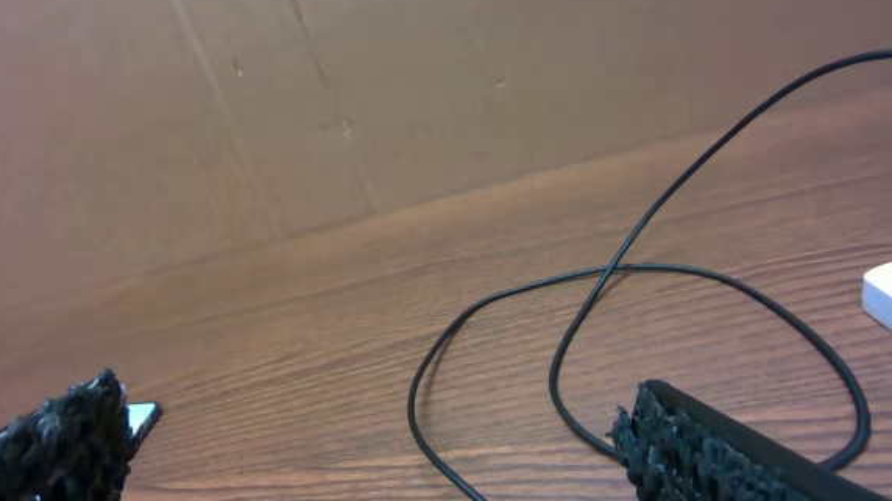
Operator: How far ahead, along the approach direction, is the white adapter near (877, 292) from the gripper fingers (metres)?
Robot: 0.167 m
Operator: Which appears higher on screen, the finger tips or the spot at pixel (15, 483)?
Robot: the finger tips
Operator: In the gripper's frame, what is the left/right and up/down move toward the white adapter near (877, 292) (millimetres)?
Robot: right: 270 mm, then down: 82 mm
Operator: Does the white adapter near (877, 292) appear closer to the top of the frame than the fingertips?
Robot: yes
